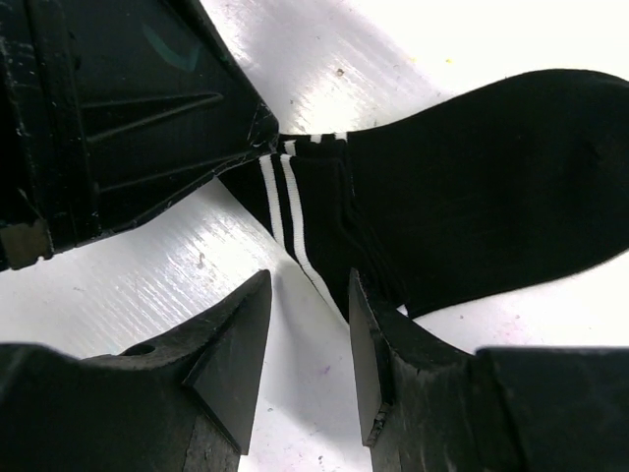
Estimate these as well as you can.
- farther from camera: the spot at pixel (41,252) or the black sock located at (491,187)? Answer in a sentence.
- Of the spot at pixel (41,252) and the black sock located at (491,187), the camera is farther from the black sock located at (491,187).
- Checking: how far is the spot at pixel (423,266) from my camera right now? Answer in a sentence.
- Measured from the camera, the spot at pixel (423,266) is 15.4 centimeters away.
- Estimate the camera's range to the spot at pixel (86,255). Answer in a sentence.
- In camera coordinates, the spot at pixel (86,255) has a depth of 16.6 centimeters.
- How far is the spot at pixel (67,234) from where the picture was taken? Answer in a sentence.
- The camera sees the spot at pixel (67,234) at a depth of 7.9 centimeters.
